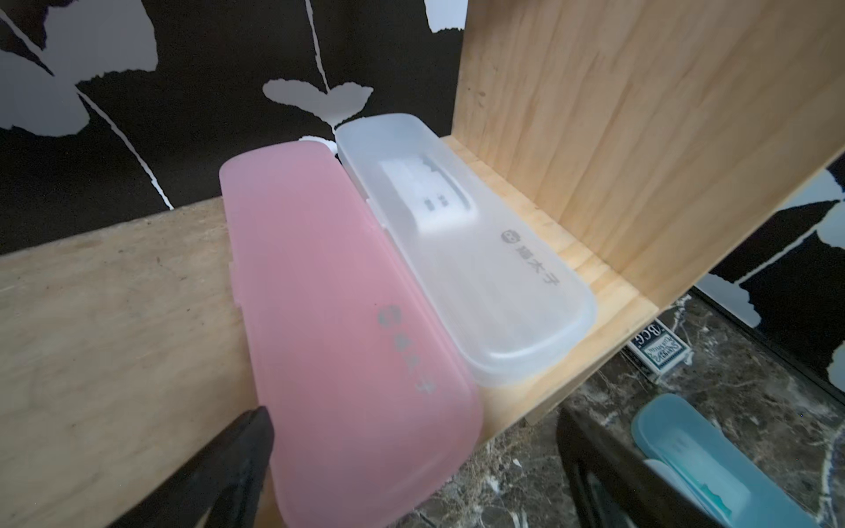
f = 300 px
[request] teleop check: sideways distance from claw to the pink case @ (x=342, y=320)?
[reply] 3.0 centimetres left, more or less.
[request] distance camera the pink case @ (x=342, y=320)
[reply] Around 12.4 centimetres.
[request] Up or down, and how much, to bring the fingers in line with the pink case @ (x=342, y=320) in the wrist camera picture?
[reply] 1.0 centimetres up in the wrist view.
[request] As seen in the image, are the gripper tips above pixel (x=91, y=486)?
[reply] Yes.
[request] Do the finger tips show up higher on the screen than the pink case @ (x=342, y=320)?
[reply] No.
